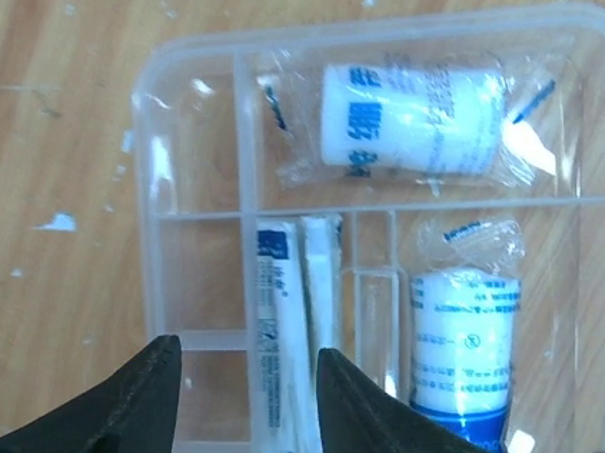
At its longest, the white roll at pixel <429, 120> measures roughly 5 cm.
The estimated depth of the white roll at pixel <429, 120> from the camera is 16 cm.
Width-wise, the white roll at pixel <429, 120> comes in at 3 cm.
